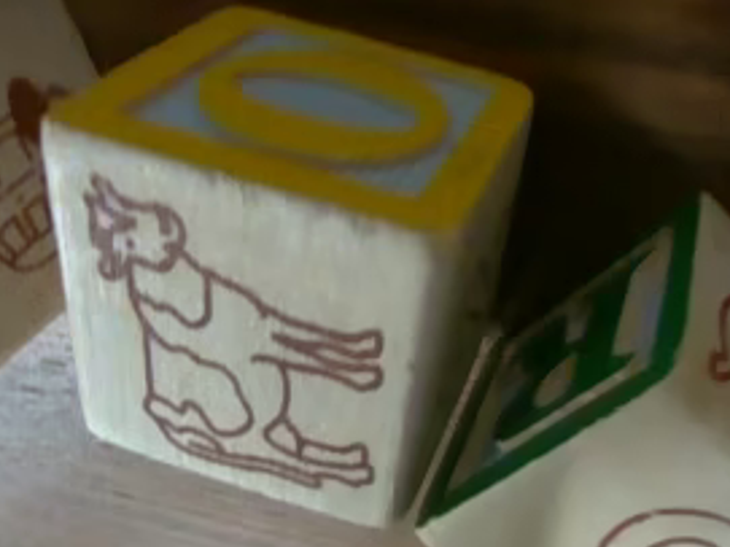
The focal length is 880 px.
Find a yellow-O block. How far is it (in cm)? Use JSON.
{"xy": [281, 163], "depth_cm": 6.0}
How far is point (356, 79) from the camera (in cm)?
7.0
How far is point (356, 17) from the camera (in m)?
0.081
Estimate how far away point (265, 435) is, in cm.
7.0
